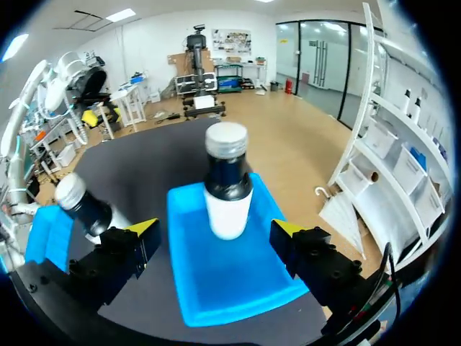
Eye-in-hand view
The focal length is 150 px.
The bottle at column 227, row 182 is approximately 0.055 metres in width.
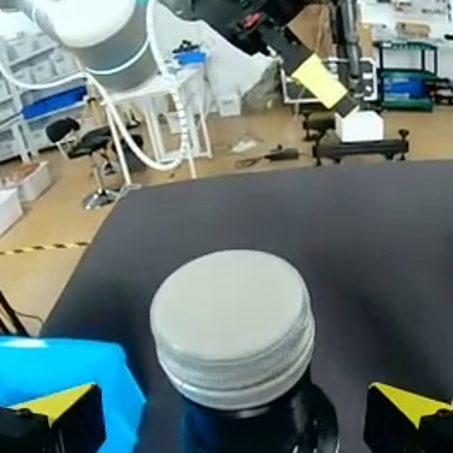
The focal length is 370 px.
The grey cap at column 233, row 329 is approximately 0.036 metres in width.
